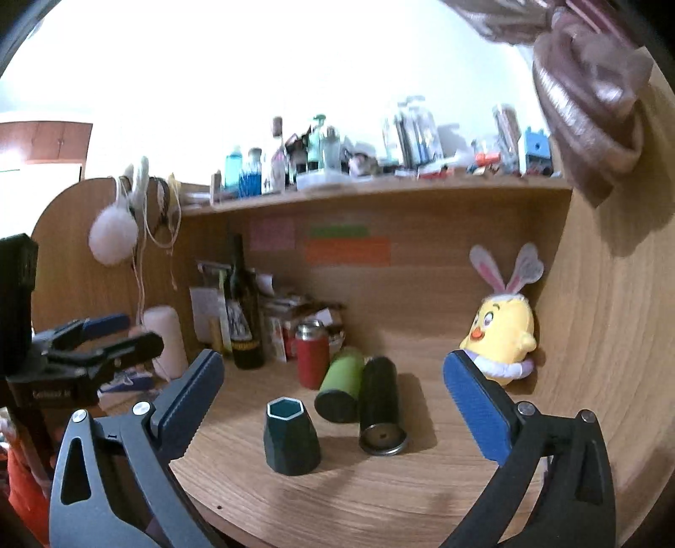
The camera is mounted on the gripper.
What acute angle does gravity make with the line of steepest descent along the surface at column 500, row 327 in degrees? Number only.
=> 32
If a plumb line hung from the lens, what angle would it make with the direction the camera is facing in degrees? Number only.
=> 82
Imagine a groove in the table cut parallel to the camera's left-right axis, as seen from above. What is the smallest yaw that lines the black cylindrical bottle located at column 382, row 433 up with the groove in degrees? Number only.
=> 86
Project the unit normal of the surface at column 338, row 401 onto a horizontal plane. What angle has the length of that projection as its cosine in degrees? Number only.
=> 4
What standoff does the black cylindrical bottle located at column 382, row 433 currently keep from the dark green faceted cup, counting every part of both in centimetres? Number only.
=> 5.3
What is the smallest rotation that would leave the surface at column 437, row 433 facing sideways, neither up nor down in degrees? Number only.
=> 90
